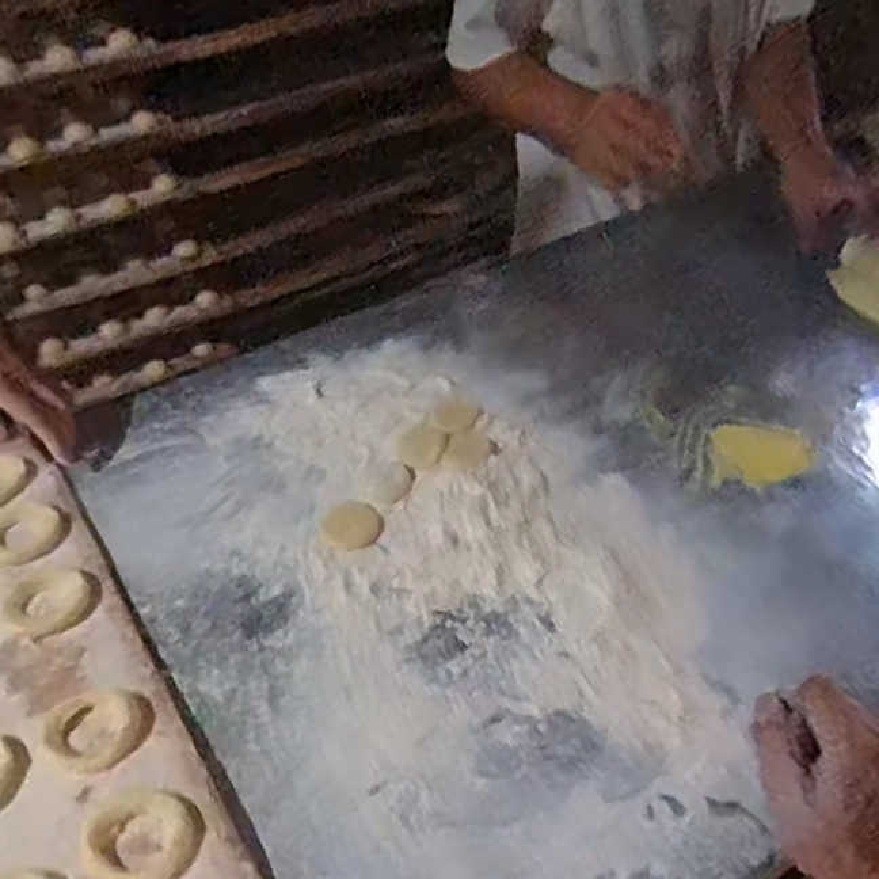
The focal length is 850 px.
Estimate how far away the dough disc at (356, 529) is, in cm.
68.9
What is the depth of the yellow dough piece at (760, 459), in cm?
72.9
